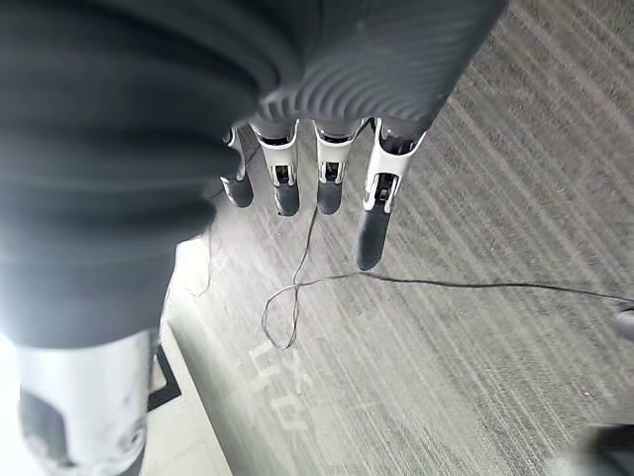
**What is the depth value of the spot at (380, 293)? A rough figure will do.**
Around 34 inches

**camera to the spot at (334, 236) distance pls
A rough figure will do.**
Around 38 inches

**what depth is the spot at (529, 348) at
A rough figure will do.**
Around 24 inches

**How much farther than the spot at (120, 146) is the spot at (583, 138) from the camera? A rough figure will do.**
Around 17 inches

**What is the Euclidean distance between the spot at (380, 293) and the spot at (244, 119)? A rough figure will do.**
Around 34 inches

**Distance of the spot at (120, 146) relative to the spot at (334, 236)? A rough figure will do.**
Around 36 inches

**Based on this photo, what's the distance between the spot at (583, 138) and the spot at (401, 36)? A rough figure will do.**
Around 24 inches

